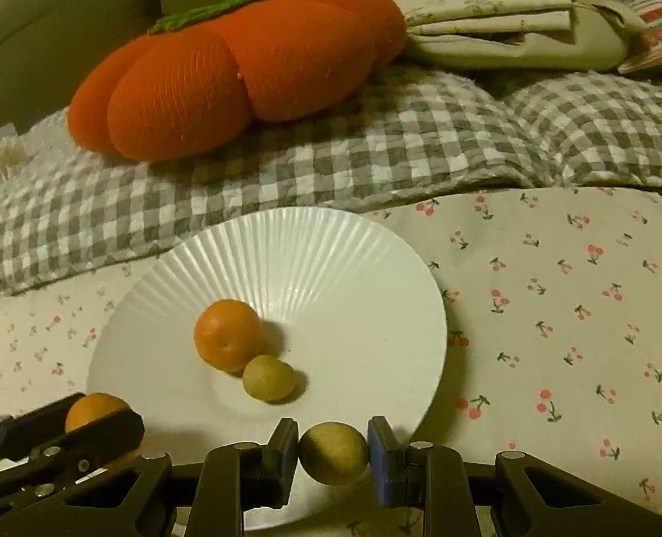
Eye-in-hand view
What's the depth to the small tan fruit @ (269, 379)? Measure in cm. The depth is 22.0 cm.
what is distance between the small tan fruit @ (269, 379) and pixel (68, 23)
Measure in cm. The distance is about 92.9 cm.
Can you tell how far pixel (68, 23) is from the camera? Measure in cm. It's about 67.0 cm away.
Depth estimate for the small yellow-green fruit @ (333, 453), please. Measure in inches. I'd estimate 4.6 in.
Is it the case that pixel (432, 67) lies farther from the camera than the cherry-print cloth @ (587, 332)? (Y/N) Y
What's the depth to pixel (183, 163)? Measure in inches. It's roughly 14.4 in from the lens.
